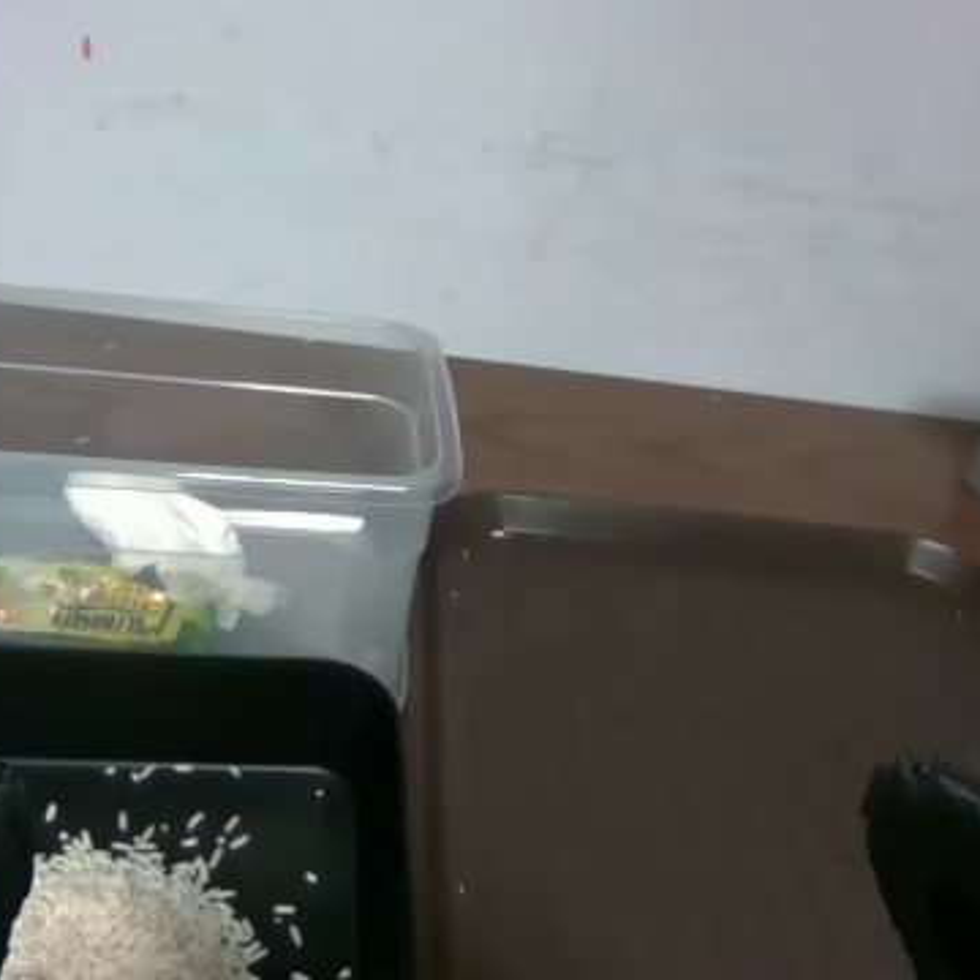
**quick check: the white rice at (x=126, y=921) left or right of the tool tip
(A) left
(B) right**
(A)

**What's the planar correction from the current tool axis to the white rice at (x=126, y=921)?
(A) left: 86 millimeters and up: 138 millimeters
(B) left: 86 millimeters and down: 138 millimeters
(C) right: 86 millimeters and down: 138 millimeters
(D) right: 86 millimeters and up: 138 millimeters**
(B)

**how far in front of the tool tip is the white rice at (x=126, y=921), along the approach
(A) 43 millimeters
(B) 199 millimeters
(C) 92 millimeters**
(C)

